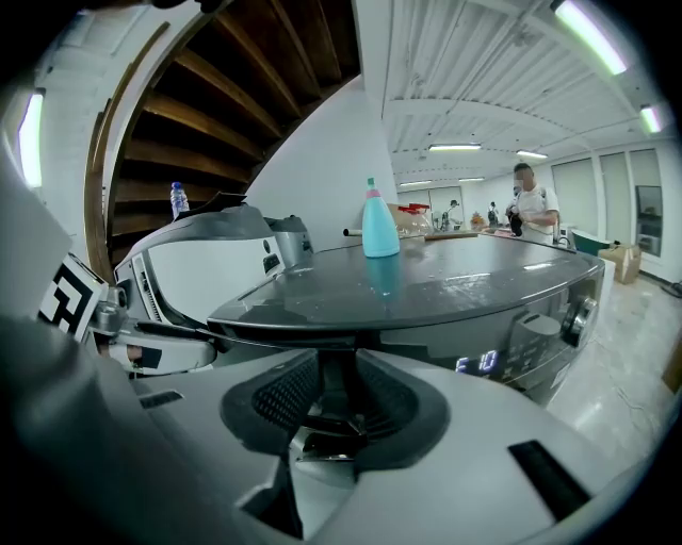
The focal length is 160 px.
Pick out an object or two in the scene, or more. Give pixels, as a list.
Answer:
- lit display [484, 362]

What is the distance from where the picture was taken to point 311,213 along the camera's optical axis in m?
1.51

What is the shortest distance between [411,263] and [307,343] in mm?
198

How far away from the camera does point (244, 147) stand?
1077 millimetres

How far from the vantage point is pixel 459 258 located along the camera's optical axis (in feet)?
0.72

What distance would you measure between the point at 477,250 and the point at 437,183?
577.6 centimetres

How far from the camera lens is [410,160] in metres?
3.44

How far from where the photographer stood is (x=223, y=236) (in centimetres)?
38.9

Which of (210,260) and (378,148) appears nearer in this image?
(210,260)

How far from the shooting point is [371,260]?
32.0 cm

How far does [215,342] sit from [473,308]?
0.779 ft

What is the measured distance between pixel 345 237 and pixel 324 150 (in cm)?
88.2

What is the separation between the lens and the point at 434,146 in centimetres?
242.7

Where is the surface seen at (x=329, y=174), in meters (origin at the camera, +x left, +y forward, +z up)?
(0.100, 1.399, 0.916)

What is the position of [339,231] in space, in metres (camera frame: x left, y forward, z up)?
(0.009, 1.548, 0.377)

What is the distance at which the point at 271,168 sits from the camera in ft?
4.55

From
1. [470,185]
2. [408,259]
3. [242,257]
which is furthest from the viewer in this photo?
[470,185]

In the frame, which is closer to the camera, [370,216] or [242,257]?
[370,216]
